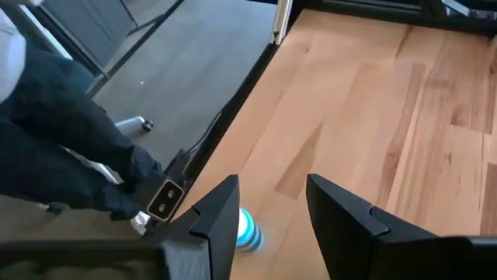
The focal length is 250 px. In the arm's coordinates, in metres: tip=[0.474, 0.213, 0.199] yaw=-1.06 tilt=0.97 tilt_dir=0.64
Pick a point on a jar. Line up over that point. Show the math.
Jar: at (248, 232)
Where the gripper would land: (298, 259)
Error right in the picture ≈ -0.040 m
Error up in the picture ≈ 0.011 m
Picture right, in the arm's axes = (cos(yaw), sin(yaw)) = (cos(-1.06), sin(-1.06)) = (0.489, -0.872)
Picture up, in the arm's axes = (-sin(yaw), cos(yaw)) = (0.872, 0.489)
Move = error right × picture right + error up × picture up = -0.040 × (0.489, -0.872) + 0.011 × (0.872, 0.489) = (-0.010, 0.040) m
Goal = tip + move = (0.474, 0.213) + (-0.010, 0.040) = (0.464, 0.253) m
Distance to move = √((-0.010)² + 0.040²) = 0.041 m
Lined up already (within 0.02 m)? 0.041 ≥ 0.02, so no
